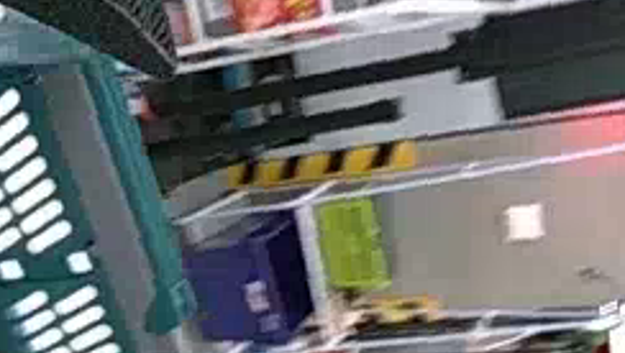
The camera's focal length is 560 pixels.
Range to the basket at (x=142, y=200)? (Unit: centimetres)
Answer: Roughly 33.0 centimeters.
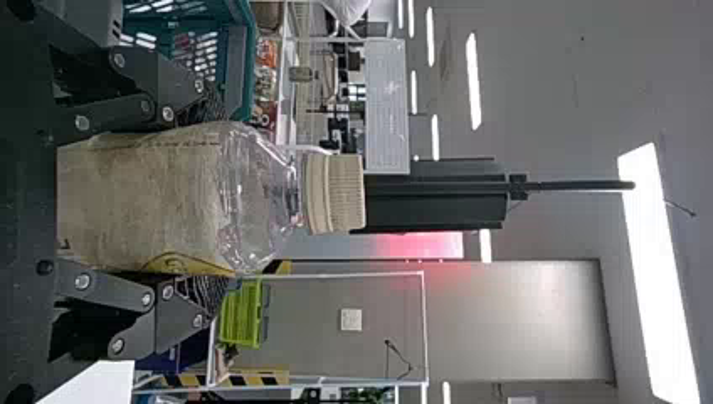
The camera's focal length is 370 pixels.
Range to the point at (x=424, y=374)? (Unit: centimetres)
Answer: Roughly 204.2 centimeters.
